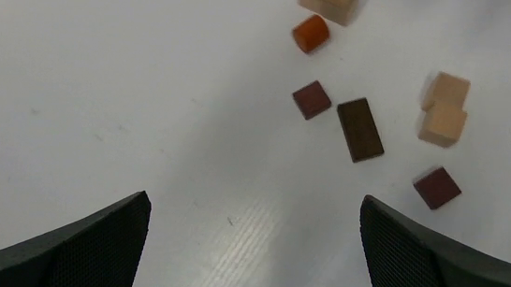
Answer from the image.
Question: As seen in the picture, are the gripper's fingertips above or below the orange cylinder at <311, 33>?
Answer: In the picture, the gripper's fingertips are below the orange cylinder at <311, 33>.

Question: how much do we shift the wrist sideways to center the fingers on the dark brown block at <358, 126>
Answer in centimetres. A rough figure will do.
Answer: Maybe 9 cm right.

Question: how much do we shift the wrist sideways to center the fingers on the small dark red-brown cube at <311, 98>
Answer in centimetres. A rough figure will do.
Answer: Maybe 5 cm right.

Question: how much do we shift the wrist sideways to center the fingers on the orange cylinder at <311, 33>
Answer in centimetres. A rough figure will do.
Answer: Maybe 5 cm right.

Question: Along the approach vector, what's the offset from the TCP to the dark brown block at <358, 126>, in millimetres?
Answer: The dark brown block at <358, 126> is 167 mm ahead.

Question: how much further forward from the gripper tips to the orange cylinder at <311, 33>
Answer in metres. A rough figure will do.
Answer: About 0.25 m, forward only.

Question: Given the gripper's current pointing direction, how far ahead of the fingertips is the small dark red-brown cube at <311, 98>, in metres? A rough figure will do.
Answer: About 0.20 m, forward only.

